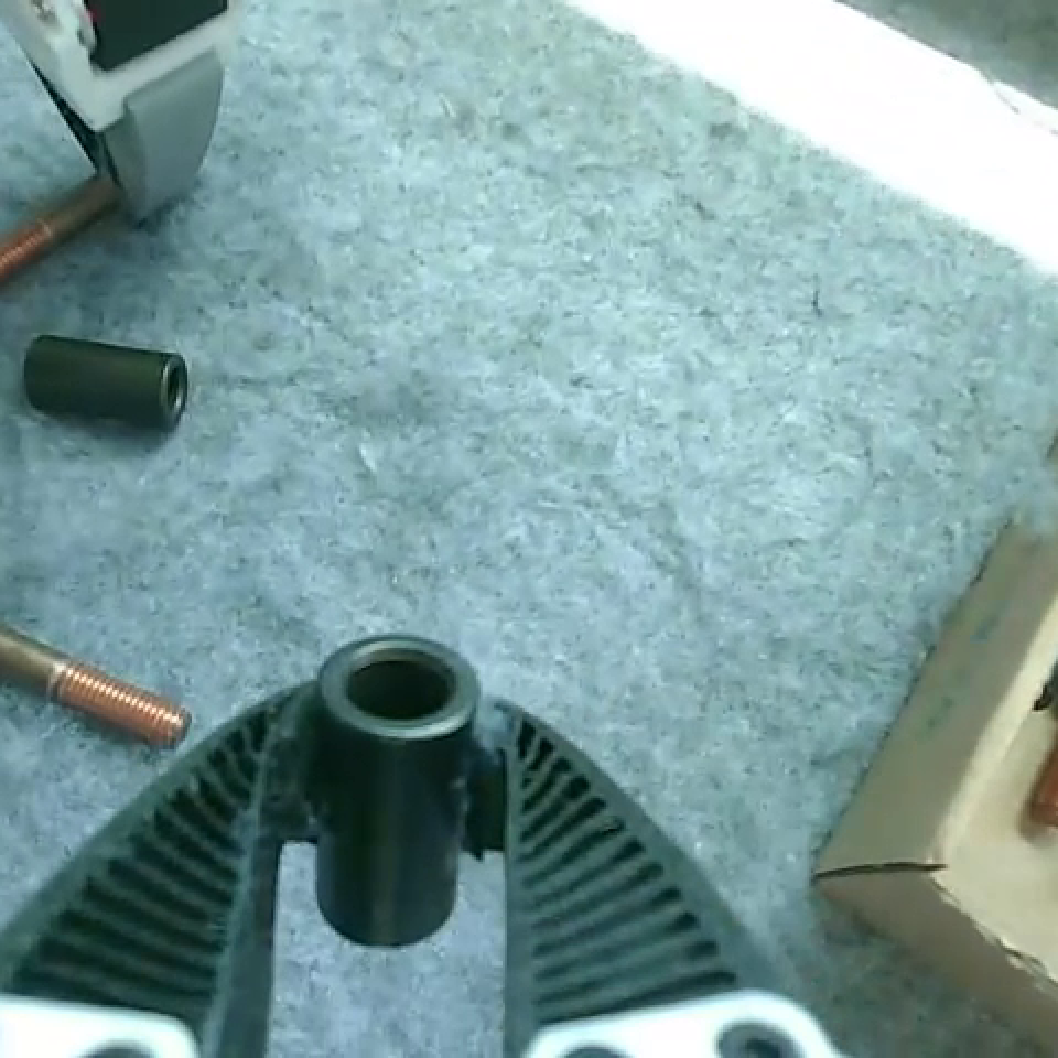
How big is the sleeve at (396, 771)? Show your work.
Real span ≈ 3.8 cm
Endpoints: (396, 635), (396, 944)
Span in pixels = 944 - 635 = 309 px
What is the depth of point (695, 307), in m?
0.268
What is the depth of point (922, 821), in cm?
17.7
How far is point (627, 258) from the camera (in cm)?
27.3
